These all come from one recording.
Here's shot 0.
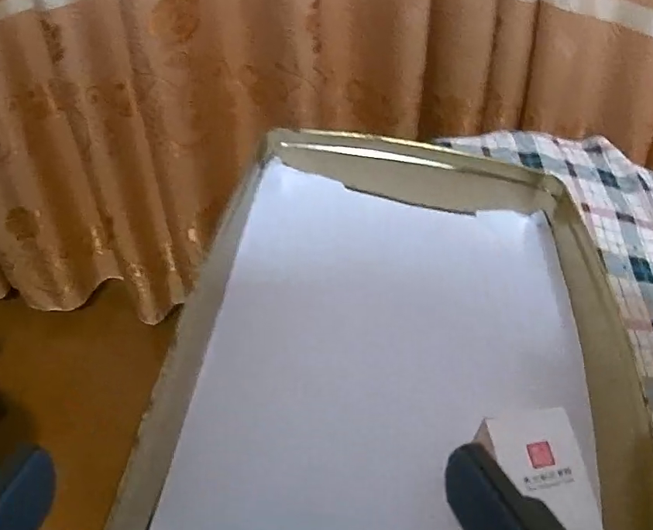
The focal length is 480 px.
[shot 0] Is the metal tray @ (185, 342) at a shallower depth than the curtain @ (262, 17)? yes
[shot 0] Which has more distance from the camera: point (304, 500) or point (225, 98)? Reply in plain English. From the camera's viewpoint, the farther of point (225, 98) and point (304, 500) is point (225, 98).
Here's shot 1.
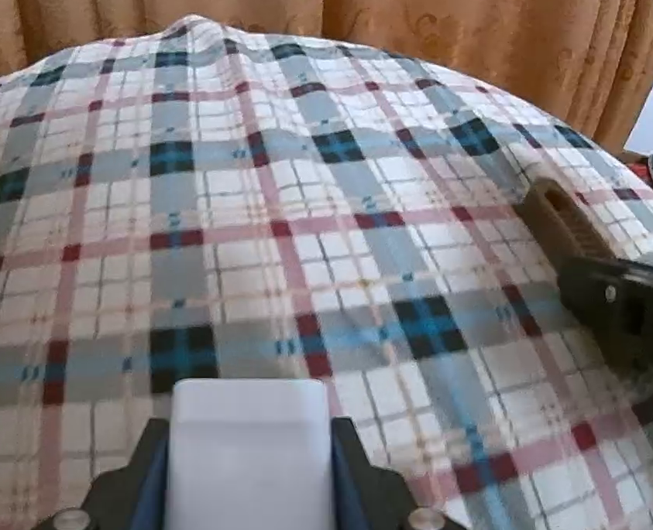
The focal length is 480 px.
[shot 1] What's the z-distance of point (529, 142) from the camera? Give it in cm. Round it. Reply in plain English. The z-distance from the camera to point (529, 142) is 25 cm.
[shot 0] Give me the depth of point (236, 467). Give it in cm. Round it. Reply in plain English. Measured from the camera, point (236, 467) is 17 cm away.
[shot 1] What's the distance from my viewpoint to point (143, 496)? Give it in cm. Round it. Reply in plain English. Seen from the camera, point (143, 496) lies at a depth of 8 cm.
